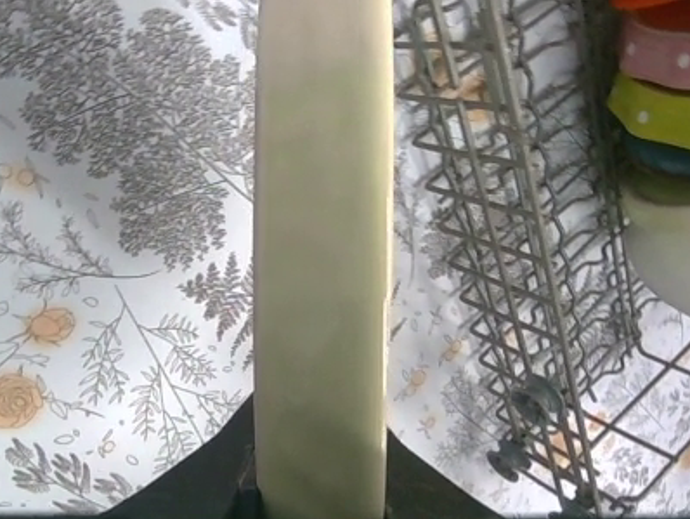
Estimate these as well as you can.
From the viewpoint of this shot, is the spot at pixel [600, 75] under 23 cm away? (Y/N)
N
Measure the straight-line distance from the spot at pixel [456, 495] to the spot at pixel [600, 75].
~452 mm
